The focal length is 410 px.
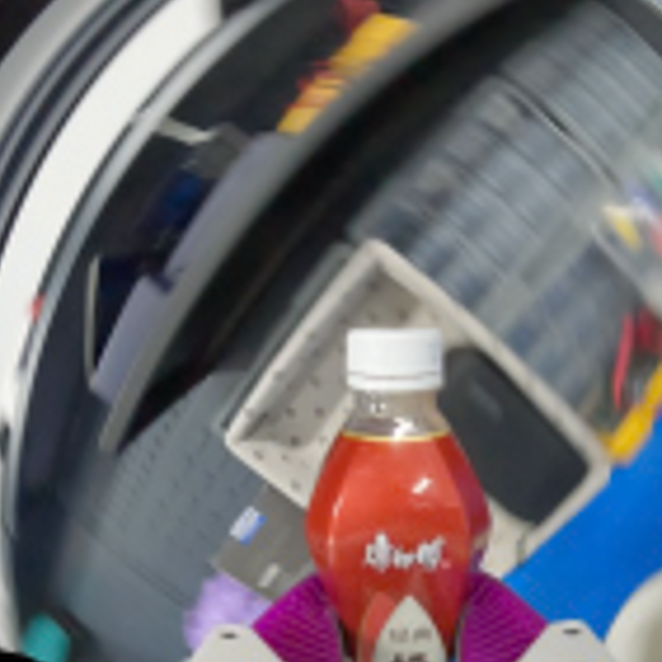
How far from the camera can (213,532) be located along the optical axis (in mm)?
714

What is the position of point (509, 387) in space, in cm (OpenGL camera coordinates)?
(16.3, -4.9, -35.0)

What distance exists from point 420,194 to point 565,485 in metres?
0.355

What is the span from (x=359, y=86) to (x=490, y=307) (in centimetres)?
28.2

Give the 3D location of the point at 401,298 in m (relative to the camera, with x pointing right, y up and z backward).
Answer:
(0.072, 0.035, -0.424)

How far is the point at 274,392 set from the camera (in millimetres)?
413

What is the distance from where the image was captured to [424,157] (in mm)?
424

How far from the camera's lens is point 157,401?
0.443 metres

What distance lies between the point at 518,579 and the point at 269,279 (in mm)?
518

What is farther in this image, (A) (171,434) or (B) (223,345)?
(A) (171,434)

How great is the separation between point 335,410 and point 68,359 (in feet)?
1.558

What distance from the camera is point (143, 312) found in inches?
15.52

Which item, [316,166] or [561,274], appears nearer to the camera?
[316,166]

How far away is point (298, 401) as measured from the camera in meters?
0.453

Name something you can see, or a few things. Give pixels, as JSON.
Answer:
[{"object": "bottle", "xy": [392, 546]}]

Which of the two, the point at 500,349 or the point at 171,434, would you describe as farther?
the point at 171,434

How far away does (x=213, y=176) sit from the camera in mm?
492

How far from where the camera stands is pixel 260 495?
45.0cm
